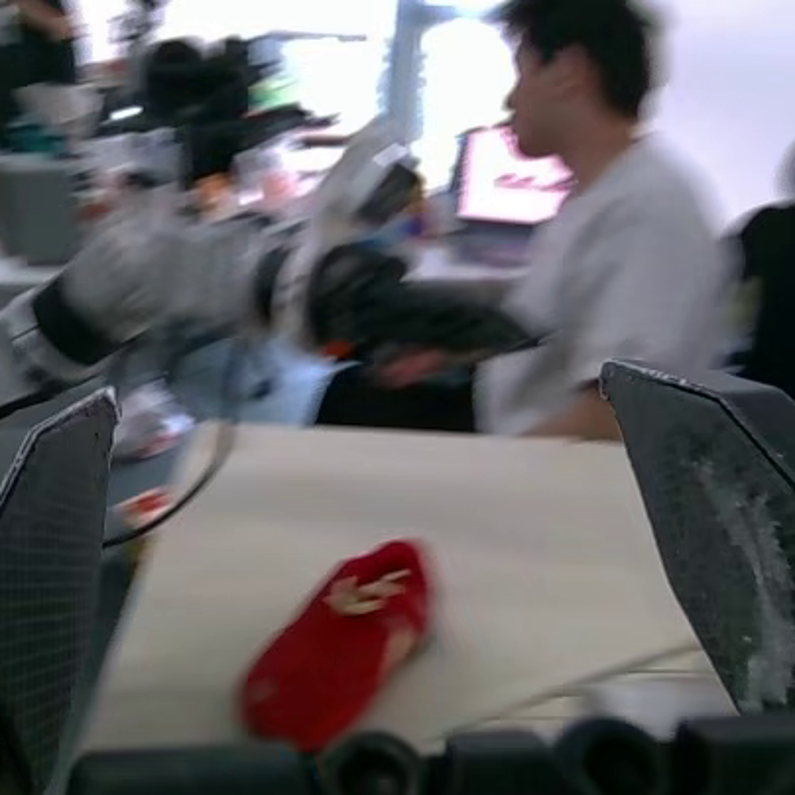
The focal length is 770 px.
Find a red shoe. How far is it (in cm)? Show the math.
Location: (325, 666)
Opposite edges: (303, 609), (384, 682)
Span in the image = sqrt((384 - 303)^2 + (682 - 609)^2) = 109 px
Real span ≈ 6.1 cm
Distance = focal length * real span / span in the image = 770 * 6.1 / 109 = 43.1 cm
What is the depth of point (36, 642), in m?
0.072
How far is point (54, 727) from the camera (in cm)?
7.4
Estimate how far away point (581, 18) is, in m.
0.879
